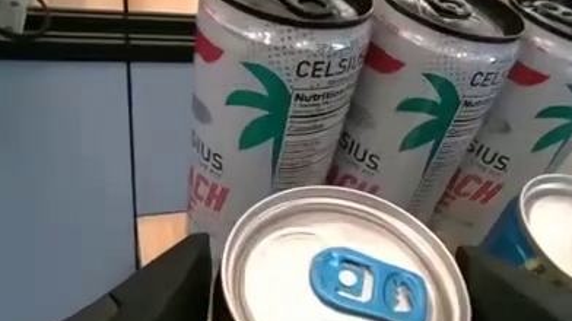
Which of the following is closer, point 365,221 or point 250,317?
point 250,317

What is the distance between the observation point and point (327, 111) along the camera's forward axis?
161mm

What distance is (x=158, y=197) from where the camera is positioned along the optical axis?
1.101 feet

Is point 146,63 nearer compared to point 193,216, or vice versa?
point 193,216

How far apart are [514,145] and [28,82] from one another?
1.251 feet

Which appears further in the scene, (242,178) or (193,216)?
(193,216)

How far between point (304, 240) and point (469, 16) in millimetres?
123

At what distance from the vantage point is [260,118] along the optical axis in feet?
0.516

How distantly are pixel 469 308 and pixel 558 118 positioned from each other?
131 mm

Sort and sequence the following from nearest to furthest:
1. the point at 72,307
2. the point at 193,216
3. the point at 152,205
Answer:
the point at 193,216 → the point at 72,307 → the point at 152,205

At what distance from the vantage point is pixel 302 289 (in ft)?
0.293

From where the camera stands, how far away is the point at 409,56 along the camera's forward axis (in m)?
0.165

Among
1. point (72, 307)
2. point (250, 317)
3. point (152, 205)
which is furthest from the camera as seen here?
point (152, 205)

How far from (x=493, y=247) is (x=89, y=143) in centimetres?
31.5

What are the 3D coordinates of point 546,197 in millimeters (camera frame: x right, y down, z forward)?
(71, 10, 126)

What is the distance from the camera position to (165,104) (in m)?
0.418

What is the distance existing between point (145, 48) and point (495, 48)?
37.4 cm

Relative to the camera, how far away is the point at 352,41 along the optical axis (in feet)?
0.494

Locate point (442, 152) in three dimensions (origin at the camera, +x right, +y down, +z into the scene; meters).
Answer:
(0.061, -0.003, 0.183)

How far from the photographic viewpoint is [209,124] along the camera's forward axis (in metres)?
0.169

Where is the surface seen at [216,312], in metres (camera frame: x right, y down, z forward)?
(-0.013, 0.029, 0.088)

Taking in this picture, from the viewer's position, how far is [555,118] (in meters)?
0.188

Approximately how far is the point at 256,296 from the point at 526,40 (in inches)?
6.09
